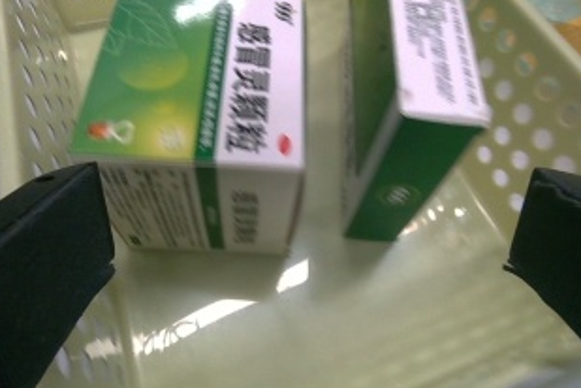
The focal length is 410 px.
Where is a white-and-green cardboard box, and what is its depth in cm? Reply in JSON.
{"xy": [190, 132], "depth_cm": 13.3}
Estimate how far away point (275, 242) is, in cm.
18.1
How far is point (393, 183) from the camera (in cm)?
15.8
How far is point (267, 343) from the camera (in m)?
0.180
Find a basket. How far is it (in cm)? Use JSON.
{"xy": [348, 341], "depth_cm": 18.3}
